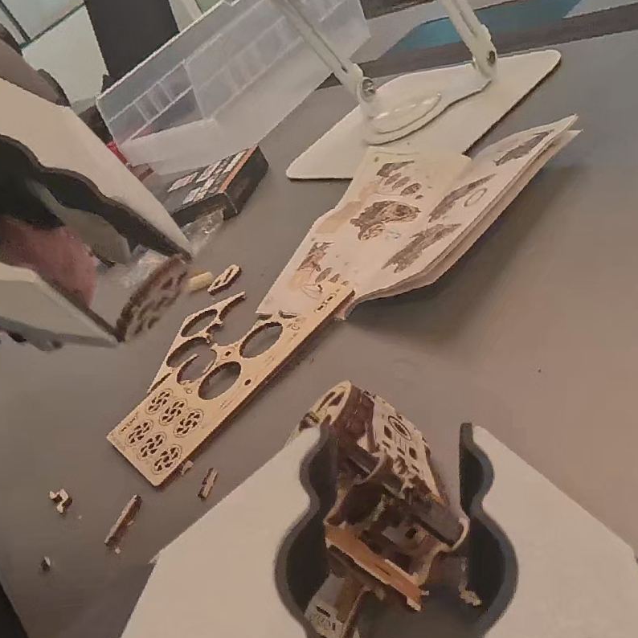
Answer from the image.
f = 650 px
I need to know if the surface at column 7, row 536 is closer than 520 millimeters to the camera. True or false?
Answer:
true
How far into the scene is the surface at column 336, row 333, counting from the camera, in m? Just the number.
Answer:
0.405
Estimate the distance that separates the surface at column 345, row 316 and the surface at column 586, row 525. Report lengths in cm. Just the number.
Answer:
31.7
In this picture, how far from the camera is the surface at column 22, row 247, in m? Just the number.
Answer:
0.286
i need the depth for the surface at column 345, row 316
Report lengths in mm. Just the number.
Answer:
406
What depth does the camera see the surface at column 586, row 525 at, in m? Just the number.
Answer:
0.092
